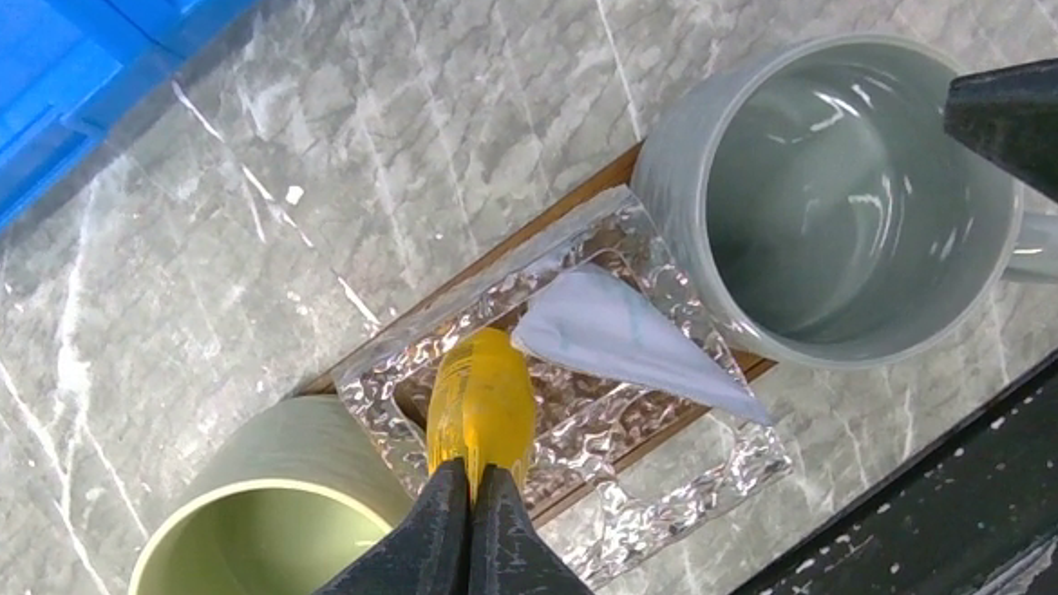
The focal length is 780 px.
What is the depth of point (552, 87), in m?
0.310
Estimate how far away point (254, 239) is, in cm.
31.9
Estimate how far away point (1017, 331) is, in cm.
33.3
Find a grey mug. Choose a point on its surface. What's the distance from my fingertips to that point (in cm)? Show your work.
Where the fingertips would meet: pixel (481, 482), depth ≈ 14.9 cm
Grey mug: pixel (849, 230), depth ≈ 28.2 cm
Forward = object depth - fingertip depth = 28.2 - 14.9 = 13.3 cm
Right of the fingertips ≈ 12.8 cm
Down from the fingertips ≈ -7.5 cm
Straight-line distance = sqrt(forward^2 + right^2 + down^2) = sqrt(13.3^2 + 12.8^2 + (-7.5)^2) = 19.9 cm
